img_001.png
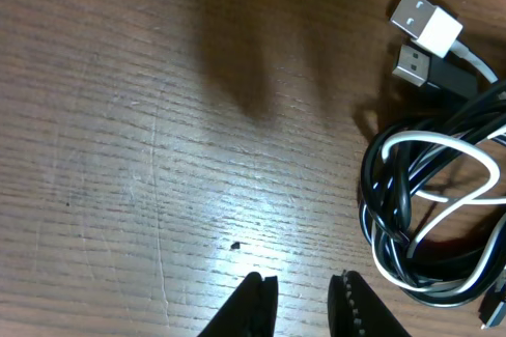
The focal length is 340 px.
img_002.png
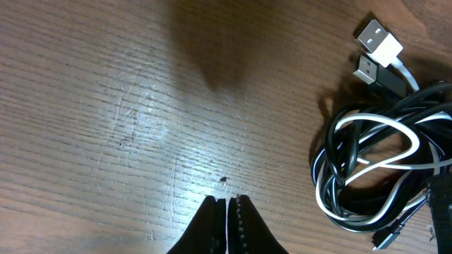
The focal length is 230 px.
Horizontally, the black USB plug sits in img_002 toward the right.
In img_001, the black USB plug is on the right.
